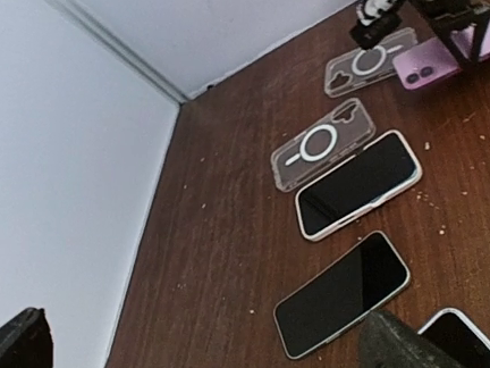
(1) Suppose the phone case at (345, 130) gets nudged to the right in the picture; would it end up more centred?
Solution: no
(2) Scanning the photo from its right edge to its left, does the centre come before or after the purple phone?
Solution: after
